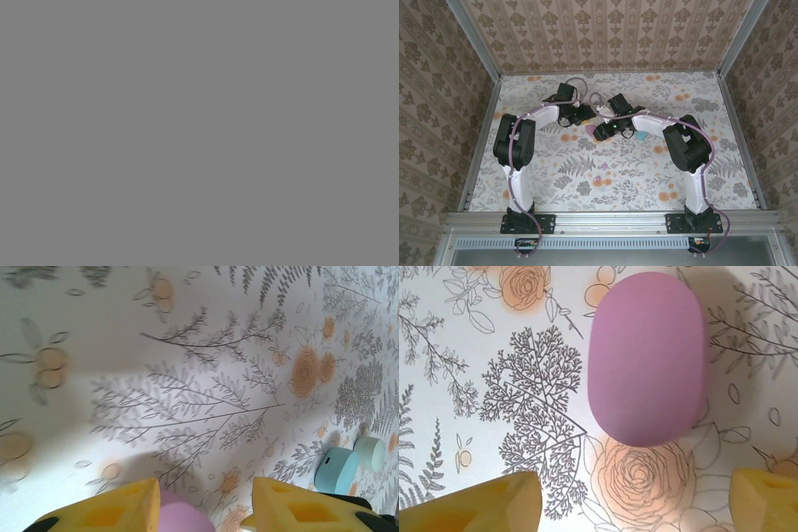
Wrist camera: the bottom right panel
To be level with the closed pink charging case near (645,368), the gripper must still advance 2.9cm.
